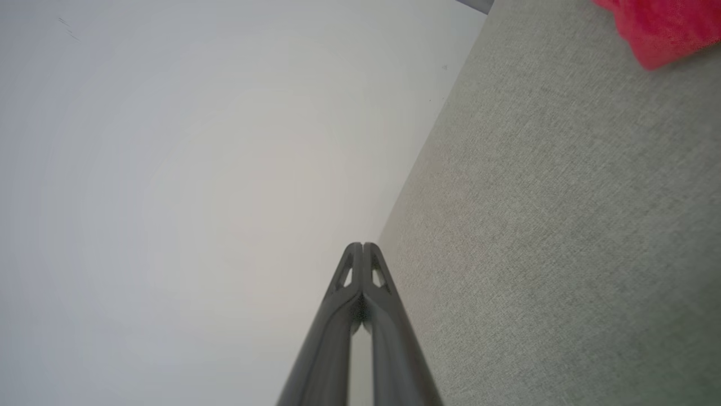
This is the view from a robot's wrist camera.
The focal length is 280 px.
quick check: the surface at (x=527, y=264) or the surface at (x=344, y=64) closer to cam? surface at (x=527, y=264)
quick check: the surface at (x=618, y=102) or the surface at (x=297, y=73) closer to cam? surface at (x=618, y=102)
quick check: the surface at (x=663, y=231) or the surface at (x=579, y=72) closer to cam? surface at (x=663, y=231)
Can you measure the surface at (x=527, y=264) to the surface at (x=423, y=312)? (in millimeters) 128
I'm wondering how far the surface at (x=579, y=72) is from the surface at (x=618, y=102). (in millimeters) 39
